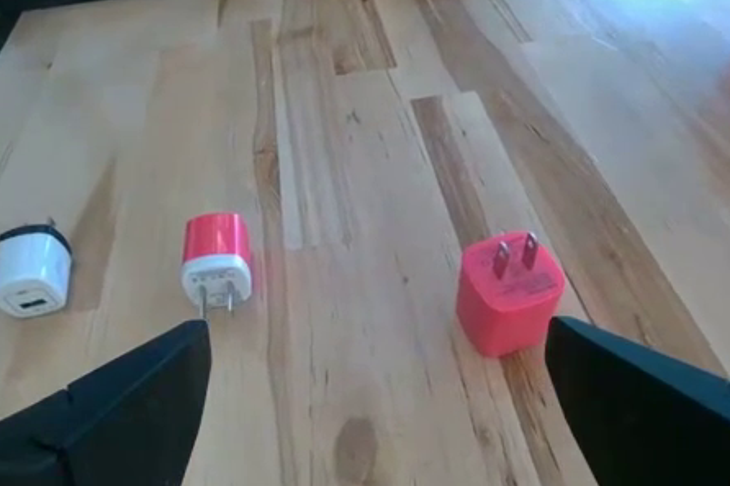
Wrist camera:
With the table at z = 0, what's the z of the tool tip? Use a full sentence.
To bring its tips level with the table, the hand must descend 11.3 centimetres.
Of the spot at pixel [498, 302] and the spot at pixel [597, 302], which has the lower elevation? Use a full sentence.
The one that's lower is the spot at pixel [597, 302].
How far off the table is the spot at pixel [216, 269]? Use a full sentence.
Measured up from the table, the spot at pixel [216, 269] is at 2.8 centimetres.
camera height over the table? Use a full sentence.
The lens's height over the table is 21.0 centimetres.
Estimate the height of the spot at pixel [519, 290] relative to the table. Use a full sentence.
Measured up from the table, the spot at pixel [519, 290] is at 3.8 centimetres.
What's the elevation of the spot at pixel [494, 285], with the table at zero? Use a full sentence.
Relative to the table, the height of the spot at pixel [494, 285] is 3.8 centimetres.
